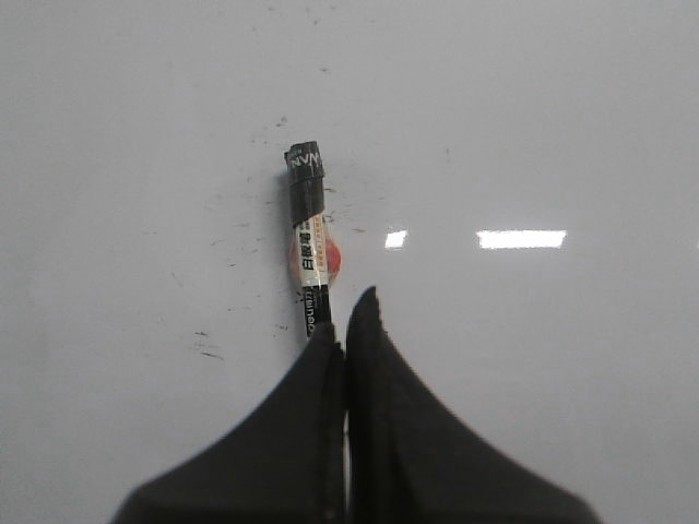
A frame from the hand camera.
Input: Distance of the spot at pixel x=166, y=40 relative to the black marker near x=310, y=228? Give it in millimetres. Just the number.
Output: 156
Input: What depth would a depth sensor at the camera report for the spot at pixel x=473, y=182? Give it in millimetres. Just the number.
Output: 331
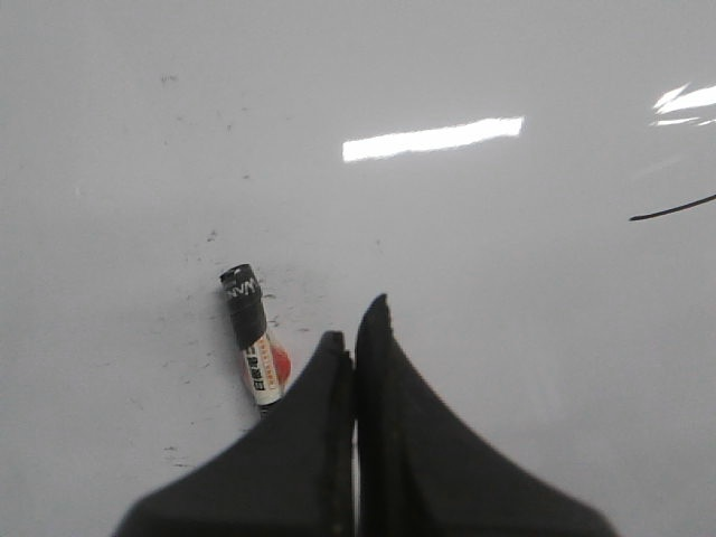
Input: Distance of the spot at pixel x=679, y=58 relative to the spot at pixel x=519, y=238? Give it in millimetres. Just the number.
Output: 145
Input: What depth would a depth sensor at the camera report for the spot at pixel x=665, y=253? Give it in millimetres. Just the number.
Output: 355
